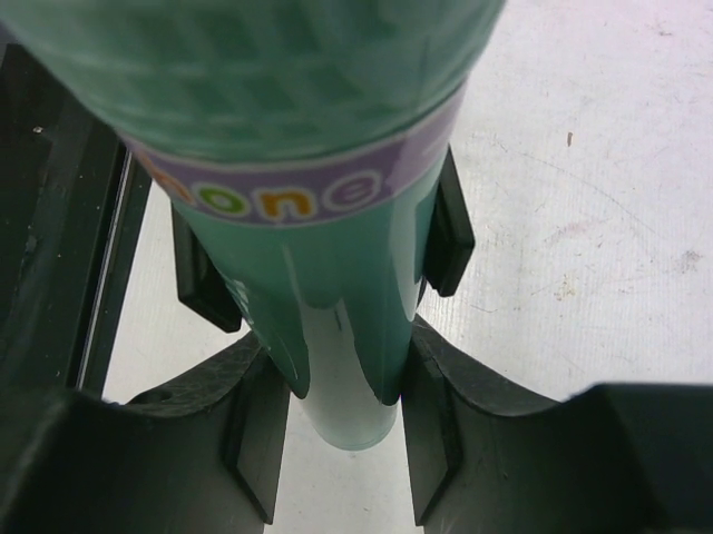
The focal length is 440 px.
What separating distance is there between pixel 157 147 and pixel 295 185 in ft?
0.052

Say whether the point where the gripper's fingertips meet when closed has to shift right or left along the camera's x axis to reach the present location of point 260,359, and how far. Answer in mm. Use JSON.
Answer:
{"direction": "left", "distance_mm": 18}

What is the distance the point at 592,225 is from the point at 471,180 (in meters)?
0.099

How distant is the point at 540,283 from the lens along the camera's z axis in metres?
0.335

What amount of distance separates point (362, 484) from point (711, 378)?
263 millimetres

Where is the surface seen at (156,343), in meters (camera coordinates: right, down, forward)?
(-0.160, 0.063, 0.353)

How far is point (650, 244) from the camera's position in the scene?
33.3 centimetres

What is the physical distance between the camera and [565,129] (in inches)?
13.99

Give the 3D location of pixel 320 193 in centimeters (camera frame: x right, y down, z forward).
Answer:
(-0.4, -0.9, 5.4)

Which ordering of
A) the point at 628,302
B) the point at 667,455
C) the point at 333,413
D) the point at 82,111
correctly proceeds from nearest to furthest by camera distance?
1. the point at 667,455
2. the point at 333,413
3. the point at 628,302
4. the point at 82,111

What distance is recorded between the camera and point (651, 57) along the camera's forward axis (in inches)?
14.17

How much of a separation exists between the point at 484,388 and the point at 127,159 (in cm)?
40.3

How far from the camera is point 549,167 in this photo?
0.351 metres

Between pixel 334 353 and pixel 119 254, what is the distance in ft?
1.131

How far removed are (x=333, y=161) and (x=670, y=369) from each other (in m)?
0.364

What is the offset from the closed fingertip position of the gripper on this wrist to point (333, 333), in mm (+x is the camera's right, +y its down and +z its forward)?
(-1, -6, -65)

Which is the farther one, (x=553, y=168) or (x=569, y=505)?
(x=553, y=168)

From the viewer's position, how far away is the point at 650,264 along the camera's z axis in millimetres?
330

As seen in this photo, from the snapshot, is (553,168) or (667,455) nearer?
(667,455)

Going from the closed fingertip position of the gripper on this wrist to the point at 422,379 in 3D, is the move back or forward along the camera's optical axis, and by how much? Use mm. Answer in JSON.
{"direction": "back", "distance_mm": 62}

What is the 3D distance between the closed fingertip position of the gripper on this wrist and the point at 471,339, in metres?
0.208

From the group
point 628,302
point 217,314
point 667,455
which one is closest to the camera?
point 667,455

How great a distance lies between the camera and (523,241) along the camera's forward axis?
34.2cm

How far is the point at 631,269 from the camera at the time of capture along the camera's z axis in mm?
331

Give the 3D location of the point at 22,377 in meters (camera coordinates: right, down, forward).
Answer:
(-0.272, 0.092, 0.356)

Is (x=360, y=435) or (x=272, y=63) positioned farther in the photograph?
(x=360, y=435)

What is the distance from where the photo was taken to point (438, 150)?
0.060 m
